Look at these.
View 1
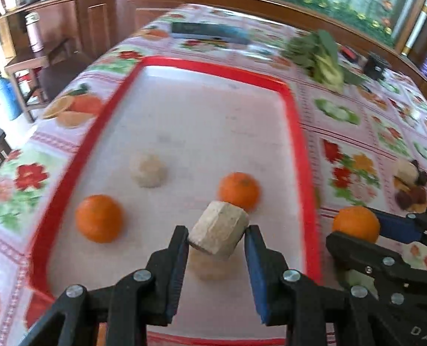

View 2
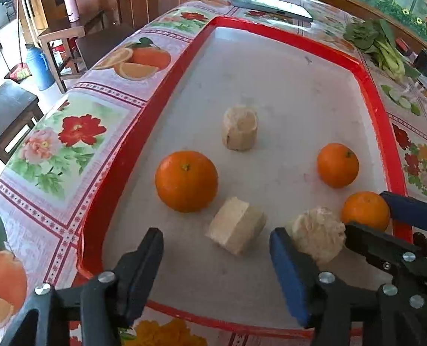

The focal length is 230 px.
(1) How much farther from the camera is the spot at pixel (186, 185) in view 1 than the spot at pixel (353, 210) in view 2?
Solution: 7.1cm
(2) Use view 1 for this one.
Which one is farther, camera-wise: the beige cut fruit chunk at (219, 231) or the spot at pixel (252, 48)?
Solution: The spot at pixel (252, 48)
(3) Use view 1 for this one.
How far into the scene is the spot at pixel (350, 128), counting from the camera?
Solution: Approx. 29.5cm
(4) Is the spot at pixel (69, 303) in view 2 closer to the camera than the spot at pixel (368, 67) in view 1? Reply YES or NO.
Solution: YES
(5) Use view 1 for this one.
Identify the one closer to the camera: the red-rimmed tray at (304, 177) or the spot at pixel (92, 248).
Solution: The spot at pixel (92, 248)
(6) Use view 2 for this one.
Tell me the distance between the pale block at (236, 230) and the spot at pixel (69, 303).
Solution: Approx. 8.5cm
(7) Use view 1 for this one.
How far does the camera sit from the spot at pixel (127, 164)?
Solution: Approx. 20.3cm
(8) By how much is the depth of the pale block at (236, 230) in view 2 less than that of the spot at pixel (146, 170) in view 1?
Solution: 6.4cm
